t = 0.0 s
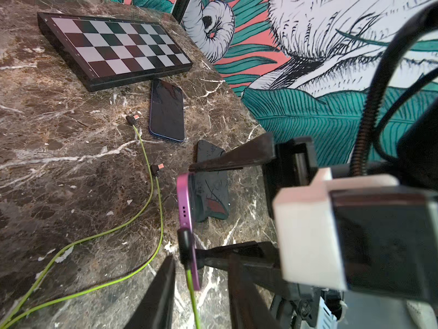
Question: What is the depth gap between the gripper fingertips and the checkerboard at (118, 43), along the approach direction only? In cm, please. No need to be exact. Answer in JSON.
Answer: {"estimate_cm": 36}

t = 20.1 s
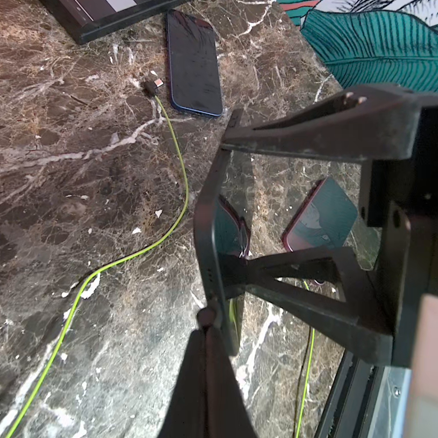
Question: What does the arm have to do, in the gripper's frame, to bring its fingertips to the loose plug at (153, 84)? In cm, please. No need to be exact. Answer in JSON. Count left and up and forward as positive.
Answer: {"left_cm": 6, "up_cm": 3, "forward_cm": 28}

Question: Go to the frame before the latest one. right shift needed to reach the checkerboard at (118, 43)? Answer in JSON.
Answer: {"estimate": false}

